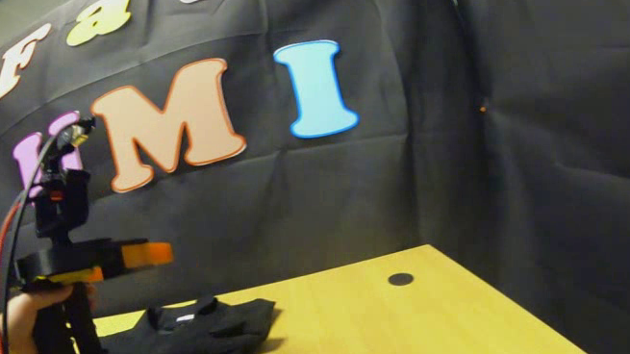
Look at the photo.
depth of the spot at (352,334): 39 centimetres
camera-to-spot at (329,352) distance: 36 centimetres
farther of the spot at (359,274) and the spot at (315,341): the spot at (359,274)
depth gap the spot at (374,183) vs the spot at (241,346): 39 centimetres
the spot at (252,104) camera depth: 73 centimetres
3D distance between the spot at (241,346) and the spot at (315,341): 11 centimetres
